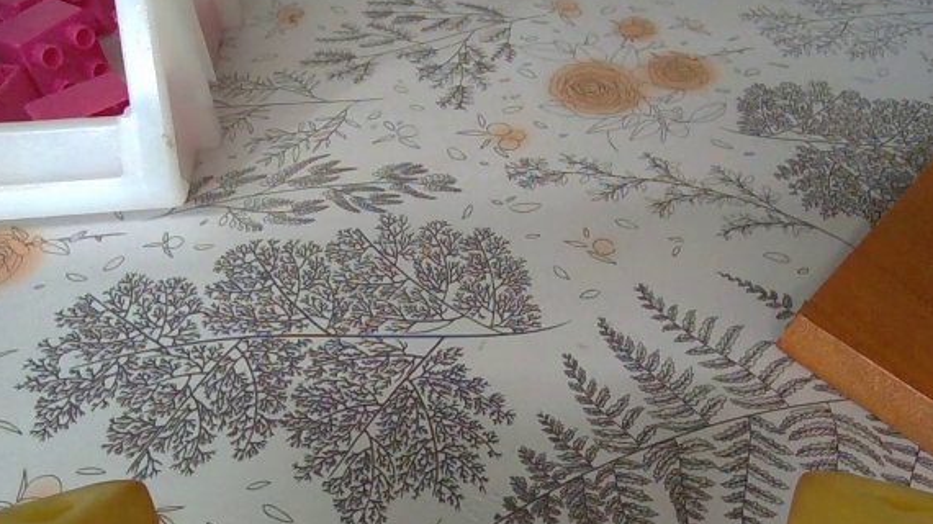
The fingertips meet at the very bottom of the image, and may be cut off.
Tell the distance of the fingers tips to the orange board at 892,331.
146 millimetres
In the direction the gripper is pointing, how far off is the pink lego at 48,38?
198 millimetres
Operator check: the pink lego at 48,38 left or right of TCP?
Left
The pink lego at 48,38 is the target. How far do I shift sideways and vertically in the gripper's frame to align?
166 millimetres left and 48 millimetres up
